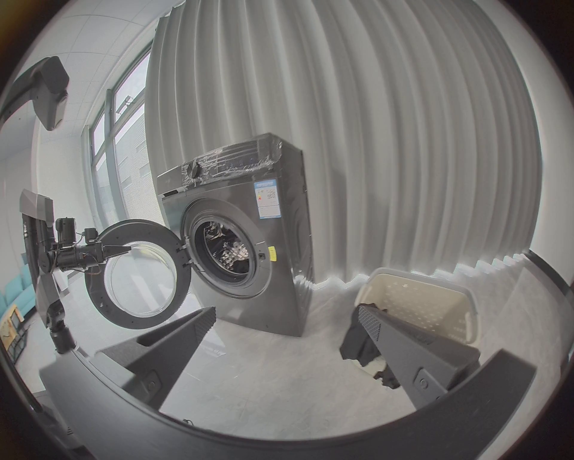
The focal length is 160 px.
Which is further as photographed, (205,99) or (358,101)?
(205,99)

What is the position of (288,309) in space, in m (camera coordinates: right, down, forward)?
(0.005, 0.322, 0.585)

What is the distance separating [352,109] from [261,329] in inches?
47.34

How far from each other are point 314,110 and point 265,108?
26.7 cm

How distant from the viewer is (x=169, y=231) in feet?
1.834

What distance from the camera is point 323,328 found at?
690 millimetres

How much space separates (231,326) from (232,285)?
1.061ft

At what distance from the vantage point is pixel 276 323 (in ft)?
2.105

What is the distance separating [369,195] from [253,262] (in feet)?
2.310

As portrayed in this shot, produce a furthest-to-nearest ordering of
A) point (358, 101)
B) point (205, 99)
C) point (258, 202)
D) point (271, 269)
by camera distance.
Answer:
point (205, 99), point (358, 101), point (271, 269), point (258, 202)

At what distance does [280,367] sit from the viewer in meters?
0.521

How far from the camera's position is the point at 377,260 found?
2.865 ft

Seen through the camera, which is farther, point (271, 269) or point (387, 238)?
point (387, 238)

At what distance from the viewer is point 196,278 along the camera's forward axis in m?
0.703

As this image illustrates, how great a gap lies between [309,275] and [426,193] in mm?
781

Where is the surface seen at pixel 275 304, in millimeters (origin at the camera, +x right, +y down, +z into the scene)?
(-50, 304, 593)

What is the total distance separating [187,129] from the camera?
0.825 meters

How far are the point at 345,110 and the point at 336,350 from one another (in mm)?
1117

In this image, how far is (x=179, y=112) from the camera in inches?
30.41

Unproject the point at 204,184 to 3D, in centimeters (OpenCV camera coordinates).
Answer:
(-28.4, -15.3, 47.8)

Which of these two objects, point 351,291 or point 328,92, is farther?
point 351,291

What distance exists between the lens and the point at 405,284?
0.477 metres

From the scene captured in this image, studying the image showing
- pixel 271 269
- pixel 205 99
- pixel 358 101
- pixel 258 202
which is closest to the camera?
pixel 258 202
